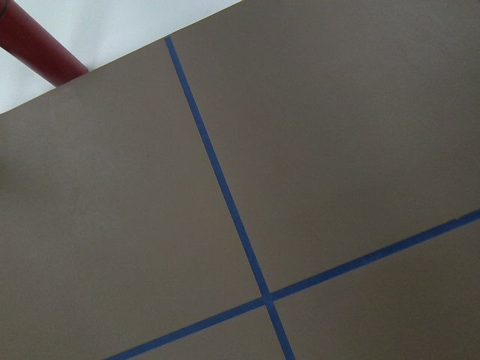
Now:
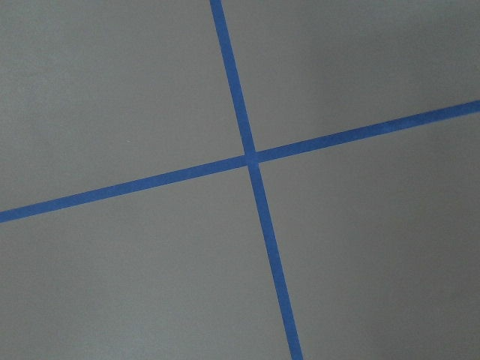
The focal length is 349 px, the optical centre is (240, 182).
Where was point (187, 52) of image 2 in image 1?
[209, 225]
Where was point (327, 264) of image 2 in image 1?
out of view
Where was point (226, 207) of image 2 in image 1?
[253, 341]
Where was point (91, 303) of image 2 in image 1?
out of view
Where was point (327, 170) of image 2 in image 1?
[326, 300]
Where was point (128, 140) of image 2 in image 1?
[173, 297]
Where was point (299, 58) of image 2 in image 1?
[289, 218]
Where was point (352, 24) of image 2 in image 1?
[322, 189]
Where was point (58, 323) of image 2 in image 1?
out of view
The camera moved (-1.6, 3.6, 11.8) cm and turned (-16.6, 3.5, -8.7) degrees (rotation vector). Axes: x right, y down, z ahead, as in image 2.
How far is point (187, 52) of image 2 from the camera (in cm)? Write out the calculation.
In image 1: (209, 225)
Lens distortion: small
Corrected for the turn = (209, 225) rotated by (16.6, -3.5, 8.7) degrees = (188, 116)
Parallax in y = 116 − 52 = 64 px
Pixels from centre = 116 − 182 = -66 px
Depth = (focal length × move down − pixels from centre × move ahead) / parallax = (349 × 3.6 − (-66) × 11.8) / 64 = (1256.4 − (-778.8)) / 64 = 2035.2 / 64 = 31.8 cm
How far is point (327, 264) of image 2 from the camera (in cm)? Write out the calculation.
In image 1: out of view, so can't triangulate
Estimated depth ≈ 30.5 cm
